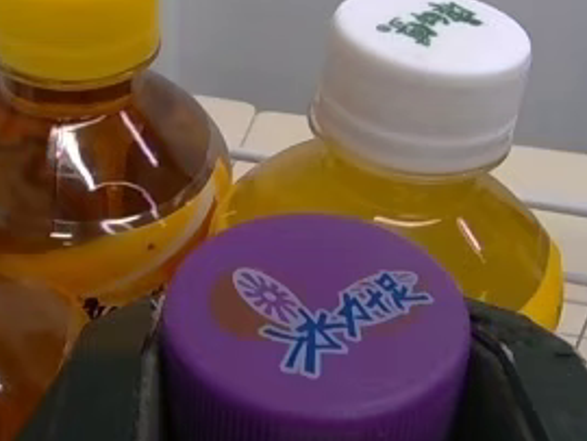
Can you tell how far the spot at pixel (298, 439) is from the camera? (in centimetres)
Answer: I'd say 7.4 cm.
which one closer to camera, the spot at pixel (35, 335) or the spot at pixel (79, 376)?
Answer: Going with the spot at pixel (79, 376).
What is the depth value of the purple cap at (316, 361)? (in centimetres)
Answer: I'd say 7.9 cm.
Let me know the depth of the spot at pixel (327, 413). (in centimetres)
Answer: Roughly 7.4 cm.
